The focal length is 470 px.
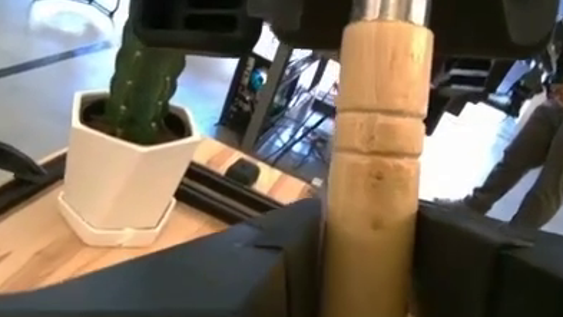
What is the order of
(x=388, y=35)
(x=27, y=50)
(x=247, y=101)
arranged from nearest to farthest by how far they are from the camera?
(x=388, y=35)
(x=247, y=101)
(x=27, y=50)

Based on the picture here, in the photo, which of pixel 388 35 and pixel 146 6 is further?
pixel 146 6

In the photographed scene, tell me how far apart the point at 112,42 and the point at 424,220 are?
344.8 centimetres

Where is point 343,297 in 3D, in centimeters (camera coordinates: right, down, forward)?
(1.2, 2.6, 8.9)

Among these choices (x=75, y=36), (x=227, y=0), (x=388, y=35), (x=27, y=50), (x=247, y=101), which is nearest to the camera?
(x=388, y=35)

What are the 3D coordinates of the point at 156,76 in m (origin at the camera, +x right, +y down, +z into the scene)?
(-0.124, -0.082, 0.473)

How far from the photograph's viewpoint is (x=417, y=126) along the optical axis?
9.0 cm

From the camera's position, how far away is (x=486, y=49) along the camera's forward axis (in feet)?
0.358

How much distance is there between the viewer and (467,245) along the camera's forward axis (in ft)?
0.230

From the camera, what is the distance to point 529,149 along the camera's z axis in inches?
78.48

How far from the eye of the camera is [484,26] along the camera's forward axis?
0.105 metres

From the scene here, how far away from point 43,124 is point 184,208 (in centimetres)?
183.0

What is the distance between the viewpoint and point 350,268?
8.9cm

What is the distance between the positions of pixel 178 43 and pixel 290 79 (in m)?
2.135

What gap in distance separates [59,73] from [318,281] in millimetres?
2858

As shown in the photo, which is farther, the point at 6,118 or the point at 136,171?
the point at 6,118

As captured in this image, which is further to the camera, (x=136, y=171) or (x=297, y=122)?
(x=297, y=122)

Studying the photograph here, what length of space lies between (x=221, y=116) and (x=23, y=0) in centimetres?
184.5

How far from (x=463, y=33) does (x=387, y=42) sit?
0.101ft

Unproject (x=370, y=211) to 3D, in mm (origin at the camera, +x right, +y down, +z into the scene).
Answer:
(17, 10, 88)

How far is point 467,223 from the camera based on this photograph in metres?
0.075

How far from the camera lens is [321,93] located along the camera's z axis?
2888mm

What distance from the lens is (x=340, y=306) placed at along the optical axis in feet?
0.292
